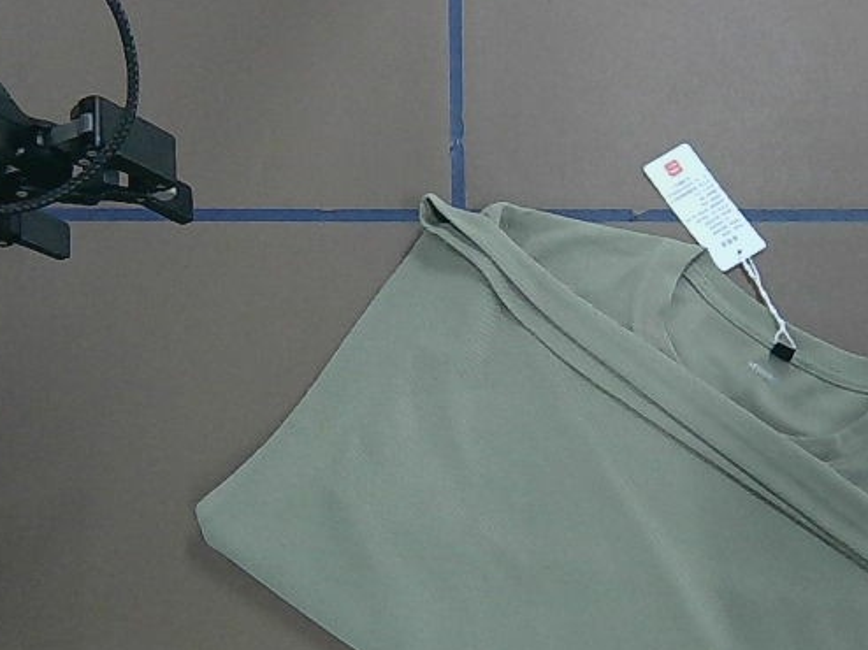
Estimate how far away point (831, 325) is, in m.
0.87
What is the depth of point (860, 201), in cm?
90.5
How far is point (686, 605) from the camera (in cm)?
78.9
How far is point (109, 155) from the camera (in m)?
0.58
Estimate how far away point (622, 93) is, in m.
0.94
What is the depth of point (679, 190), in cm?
90.3
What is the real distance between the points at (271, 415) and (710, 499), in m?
0.30
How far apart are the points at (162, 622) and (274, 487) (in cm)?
11.2
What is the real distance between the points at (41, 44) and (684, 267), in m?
0.52
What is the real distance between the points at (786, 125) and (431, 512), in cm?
40.3
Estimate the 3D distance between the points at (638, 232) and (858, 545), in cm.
26.6
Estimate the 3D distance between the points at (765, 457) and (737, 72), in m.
0.31
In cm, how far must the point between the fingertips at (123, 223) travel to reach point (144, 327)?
18.8
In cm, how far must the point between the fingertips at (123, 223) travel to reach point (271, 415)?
20.4
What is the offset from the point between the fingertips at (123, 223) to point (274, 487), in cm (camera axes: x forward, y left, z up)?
11.3, -6.5, -15.9
